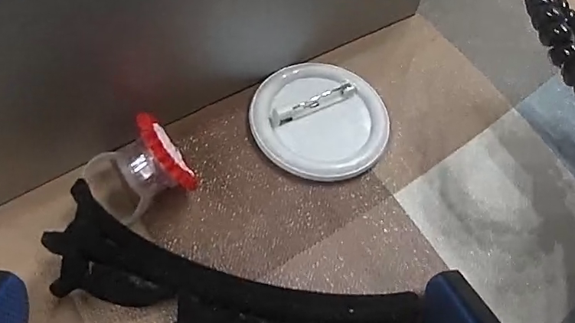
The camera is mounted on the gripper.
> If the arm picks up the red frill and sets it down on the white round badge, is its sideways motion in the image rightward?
Yes.
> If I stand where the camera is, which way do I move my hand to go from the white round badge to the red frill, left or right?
Left.
